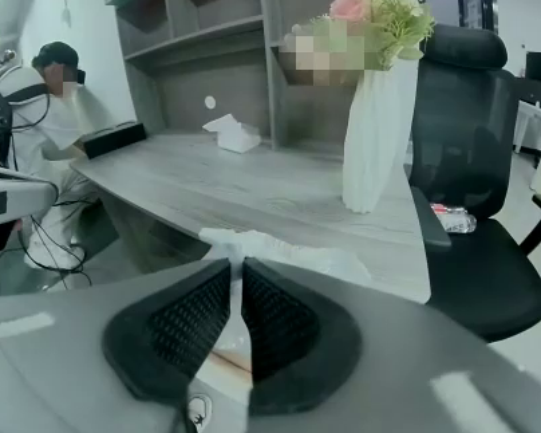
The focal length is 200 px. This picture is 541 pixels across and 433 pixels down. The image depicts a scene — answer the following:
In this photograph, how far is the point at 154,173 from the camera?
451mm

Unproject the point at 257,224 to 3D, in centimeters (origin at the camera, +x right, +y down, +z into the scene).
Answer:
(-1.9, 1.3, 31.6)

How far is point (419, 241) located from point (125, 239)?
3.221 ft

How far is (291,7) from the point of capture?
1.131 ft

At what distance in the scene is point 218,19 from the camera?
16.17 inches

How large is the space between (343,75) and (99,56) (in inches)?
52.14

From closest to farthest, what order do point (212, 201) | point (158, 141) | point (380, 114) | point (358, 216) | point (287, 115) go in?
point (380, 114) → point (358, 216) → point (212, 201) → point (287, 115) → point (158, 141)

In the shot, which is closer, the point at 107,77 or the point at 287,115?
the point at 287,115

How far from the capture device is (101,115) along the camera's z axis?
3.130 ft

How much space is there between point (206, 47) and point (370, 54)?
1.879 feet

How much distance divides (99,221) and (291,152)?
1077mm

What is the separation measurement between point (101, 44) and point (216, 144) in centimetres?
98.4

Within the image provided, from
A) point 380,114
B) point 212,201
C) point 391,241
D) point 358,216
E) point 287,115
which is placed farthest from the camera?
point 287,115

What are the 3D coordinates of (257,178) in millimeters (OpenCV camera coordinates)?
(-26, -77, 418)

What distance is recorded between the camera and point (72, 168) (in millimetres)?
498

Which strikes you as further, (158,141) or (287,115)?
(158,141)

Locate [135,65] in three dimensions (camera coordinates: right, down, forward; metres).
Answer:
(-0.527, -0.572, 0.537)

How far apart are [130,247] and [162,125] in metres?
0.58

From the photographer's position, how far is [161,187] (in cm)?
40.3

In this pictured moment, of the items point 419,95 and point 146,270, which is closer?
point 419,95

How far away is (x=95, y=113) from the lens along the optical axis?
3.169ft

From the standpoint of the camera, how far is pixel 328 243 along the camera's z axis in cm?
28.3

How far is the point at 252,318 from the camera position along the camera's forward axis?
11.3 cm
